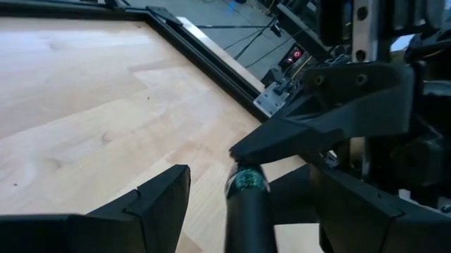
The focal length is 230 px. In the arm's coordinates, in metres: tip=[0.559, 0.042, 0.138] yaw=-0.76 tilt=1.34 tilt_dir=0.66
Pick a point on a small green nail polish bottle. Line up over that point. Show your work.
Small green nail polish bottle: at (246, 182)
Where the gripper would land: (248, 168)
Gap right in the image ≈ -0.008 m
Gap up in the image ≈ -0.018 m
Image right, in the arm's axes = (cos(yaw), sin(yaw)) = (cos(-0.76), sin(-0.76)) = (0.725, -0.689)
Image up, in the arm's axes = (-sin(yaw), cos(yaw)) = (0.689, 0.725)
Move = gap right × image right + gap up × image up = -0.008 × (0.725, -0.689) + (-0.018) × (0.689, 0.725) = (-0.018, -0.008) m
Goal = tip + move = (0.559, 0.042) + (-0.018, -0.008) = (0.541, 0.034) m
Distance to move = √((-0.018)² + (-0.008)²) = 0.01970 m
Lined up already (within 0.02 m)? 0.01970 < 0.02, so yes
